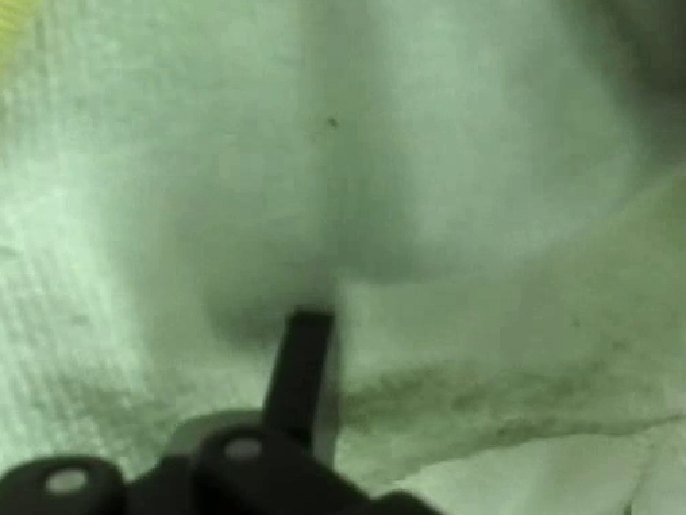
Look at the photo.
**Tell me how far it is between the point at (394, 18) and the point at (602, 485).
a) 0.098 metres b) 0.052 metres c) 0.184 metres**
a

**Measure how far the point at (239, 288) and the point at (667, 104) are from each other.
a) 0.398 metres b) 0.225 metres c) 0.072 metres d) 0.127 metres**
c

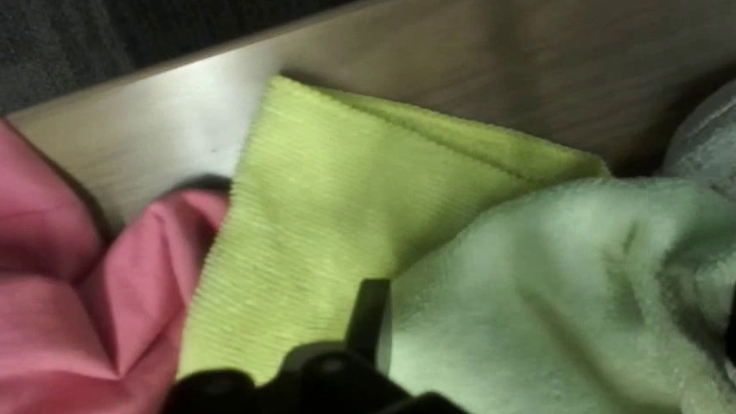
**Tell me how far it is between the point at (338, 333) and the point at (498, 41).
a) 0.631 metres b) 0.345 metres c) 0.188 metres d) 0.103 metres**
d

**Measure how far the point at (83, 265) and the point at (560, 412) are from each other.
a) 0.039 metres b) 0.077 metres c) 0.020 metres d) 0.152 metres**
d

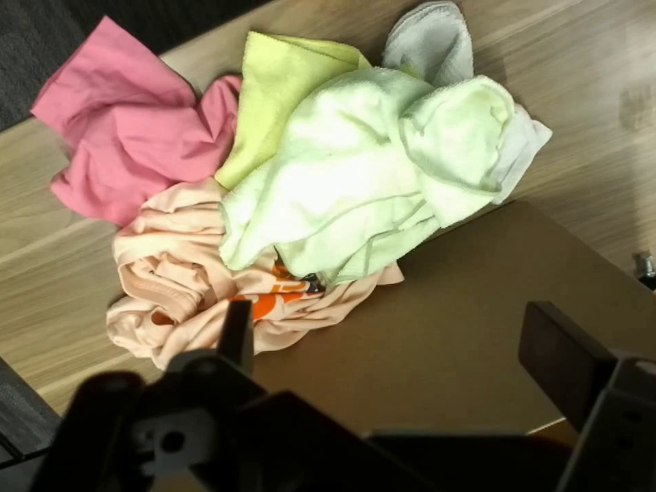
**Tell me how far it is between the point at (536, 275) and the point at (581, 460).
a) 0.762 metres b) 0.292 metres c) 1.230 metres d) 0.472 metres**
d

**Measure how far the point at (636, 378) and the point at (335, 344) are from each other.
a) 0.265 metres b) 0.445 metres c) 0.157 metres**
b

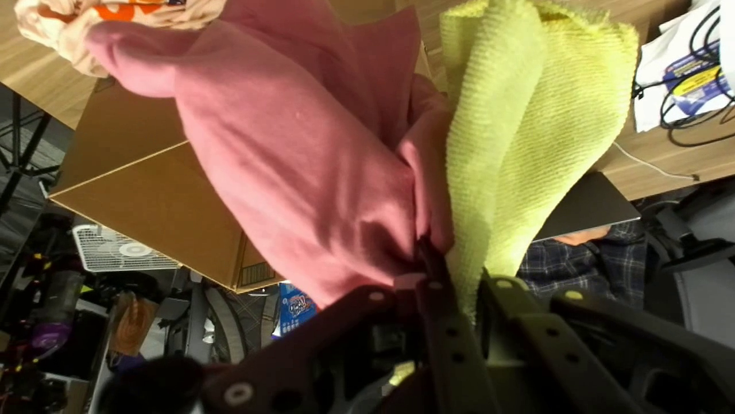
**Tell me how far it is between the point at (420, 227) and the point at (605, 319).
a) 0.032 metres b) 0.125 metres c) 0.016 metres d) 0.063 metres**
d

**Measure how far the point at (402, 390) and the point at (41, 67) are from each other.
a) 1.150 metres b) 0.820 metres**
b

